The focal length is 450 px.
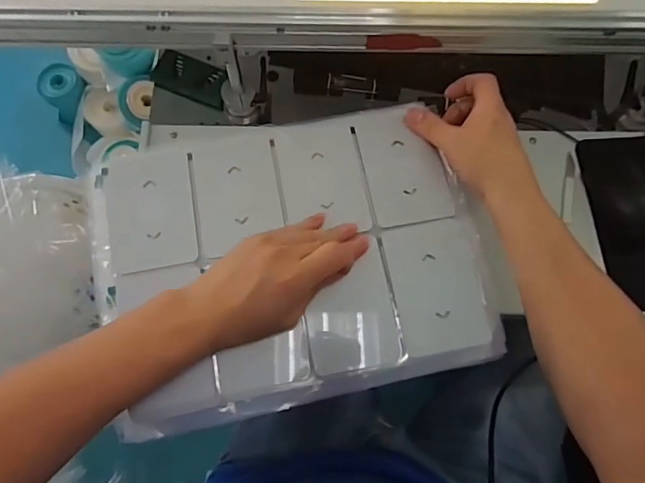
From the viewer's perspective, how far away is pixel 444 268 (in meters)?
0.420

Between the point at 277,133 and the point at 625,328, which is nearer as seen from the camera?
the point at 625,328

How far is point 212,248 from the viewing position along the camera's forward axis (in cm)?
42.1

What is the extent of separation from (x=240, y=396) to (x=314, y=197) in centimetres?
19.2

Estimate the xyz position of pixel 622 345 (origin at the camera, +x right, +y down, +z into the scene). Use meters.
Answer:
(0.223, 0.077, 0.341)

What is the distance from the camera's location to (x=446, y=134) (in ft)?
1.453

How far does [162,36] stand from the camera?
1.477 ft

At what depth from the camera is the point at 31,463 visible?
318mm

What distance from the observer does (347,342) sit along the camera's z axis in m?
0.397

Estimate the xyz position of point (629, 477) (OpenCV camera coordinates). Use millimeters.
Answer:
(216, 166, 325)

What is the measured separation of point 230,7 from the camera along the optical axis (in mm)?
450

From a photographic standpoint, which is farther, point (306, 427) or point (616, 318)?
point (306, 427)

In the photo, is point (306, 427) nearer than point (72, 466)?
Yes

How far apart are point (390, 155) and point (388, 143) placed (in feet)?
0.042

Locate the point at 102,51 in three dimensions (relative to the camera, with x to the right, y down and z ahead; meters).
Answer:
(-0.540, -0.464, 1.087)

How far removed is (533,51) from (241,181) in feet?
1.111

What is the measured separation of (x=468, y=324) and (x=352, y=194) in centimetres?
15.9

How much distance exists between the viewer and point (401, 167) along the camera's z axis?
445 millimetres

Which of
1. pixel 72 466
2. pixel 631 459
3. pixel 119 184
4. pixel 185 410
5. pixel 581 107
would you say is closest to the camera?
pixel 631 459

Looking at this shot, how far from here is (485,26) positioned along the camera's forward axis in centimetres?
46.2

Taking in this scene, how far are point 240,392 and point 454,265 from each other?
223mm

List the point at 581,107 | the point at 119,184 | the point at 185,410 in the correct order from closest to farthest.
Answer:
1. the point at 185,410
2. the point at 119,184
3. the point at 581,107

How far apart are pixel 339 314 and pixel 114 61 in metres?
0.993
